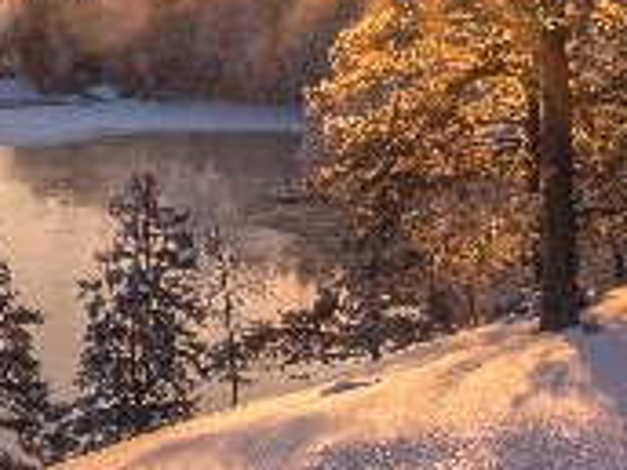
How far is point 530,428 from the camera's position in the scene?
10319 mm

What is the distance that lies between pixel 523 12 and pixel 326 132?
13.5ft

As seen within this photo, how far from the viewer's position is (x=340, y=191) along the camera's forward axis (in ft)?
60.5

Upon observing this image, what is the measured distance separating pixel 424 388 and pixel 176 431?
2.10 meters

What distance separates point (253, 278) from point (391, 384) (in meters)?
37.6

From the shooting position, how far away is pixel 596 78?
53.9 feet

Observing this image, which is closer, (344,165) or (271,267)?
(344,165)

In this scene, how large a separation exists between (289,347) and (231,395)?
1.92 m

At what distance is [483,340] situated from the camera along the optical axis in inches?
616

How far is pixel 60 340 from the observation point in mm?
42009

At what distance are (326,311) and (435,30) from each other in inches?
886

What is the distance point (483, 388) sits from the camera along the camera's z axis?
1171cm

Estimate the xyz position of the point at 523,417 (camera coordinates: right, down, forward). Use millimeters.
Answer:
(1232, 1091, 10635)

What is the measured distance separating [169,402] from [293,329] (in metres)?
6.40

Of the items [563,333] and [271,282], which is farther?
[271,282]

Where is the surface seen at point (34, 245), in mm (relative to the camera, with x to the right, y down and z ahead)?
(-9355, 377, 57435)

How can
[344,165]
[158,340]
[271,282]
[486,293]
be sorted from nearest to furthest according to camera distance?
[344,165] < [158,340] < [486,293] < [271,282]

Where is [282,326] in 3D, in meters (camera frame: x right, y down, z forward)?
(-0.73, 2.11, 40.13)

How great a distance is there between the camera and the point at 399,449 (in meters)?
10.1

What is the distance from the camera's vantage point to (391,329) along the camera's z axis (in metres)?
36.5

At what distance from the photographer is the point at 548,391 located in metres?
11.3

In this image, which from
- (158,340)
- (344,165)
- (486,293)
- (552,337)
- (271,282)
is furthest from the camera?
(271,282)

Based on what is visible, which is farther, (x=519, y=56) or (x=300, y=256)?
(x=300, y=256)
